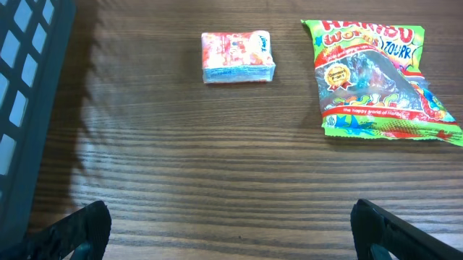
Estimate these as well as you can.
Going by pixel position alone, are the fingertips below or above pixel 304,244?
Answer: The fingertips appear above pixel 304,244 in the image.
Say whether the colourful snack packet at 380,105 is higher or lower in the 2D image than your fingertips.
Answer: In the 2D image, the colourful snack packet at 380,105 appears higher than the fingertips.
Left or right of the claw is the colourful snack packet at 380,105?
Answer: Confirmed: right.
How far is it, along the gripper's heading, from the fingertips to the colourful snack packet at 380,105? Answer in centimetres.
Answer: 12.8 cm or so.
